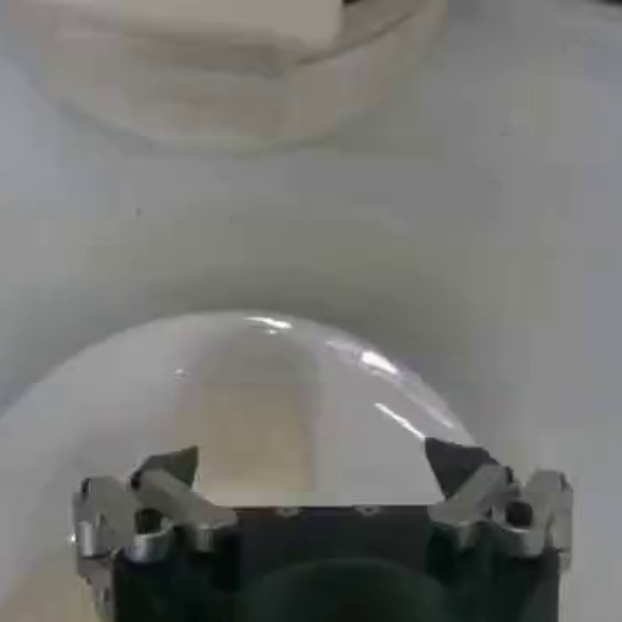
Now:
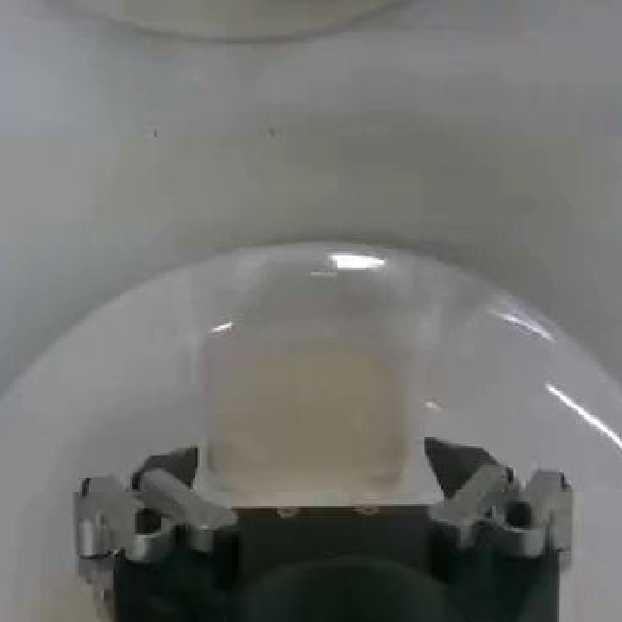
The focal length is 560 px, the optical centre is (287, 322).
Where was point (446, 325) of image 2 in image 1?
[346, 377]
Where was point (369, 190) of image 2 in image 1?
[297, 270]
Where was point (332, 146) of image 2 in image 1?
[272, 234]
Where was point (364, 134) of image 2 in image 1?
[297, 227]
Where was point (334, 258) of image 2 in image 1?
[265, 322]
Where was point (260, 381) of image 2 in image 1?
[203, 410]
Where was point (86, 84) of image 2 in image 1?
[85, 170]
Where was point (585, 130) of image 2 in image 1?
[461, 237]
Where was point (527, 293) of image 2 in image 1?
[409, 355]
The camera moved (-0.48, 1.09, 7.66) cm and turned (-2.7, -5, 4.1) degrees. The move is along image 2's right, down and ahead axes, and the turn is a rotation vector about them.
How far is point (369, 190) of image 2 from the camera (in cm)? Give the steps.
In image 1: (297, 270)
Lens distortion: small
With the camera's turn undone = (297, 270) rotated by (2.7, 5, -4.1) degrees = (341, 241)
Shift in y = 241 − 190 = 51 px
Pixels from centre = 241 − 322 = -81 px
Depth = (focal length × move down − pixels from centre × move ahead) ÷ shift = (560 × 1.09 − (-81) × 7.66) ÷ 51 = (610.4 − (-620.46)) ÷ 51 = 1230.86 ÷ 51 = 24.1 cm
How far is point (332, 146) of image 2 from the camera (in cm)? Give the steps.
In image 1: (272, 234)
Lens distortion: small
With the camera's turn undone = (272, 234) rotated by (2.7, 5, -4.1) degrees = (314, 206)
Shift in y = 206 − 146 = 60 px
Pixels from centre = 206 − 322 = -116 px
Depth = (focal length × move down − pixels from centre × move ahead) ÷ shift = (560 × 1.09 − (-116) × 7.66) ÷ 60 = (610.4 − (-888.56)) ÷ 60 = 1498.96 ÷ 60 = 25.0 cm
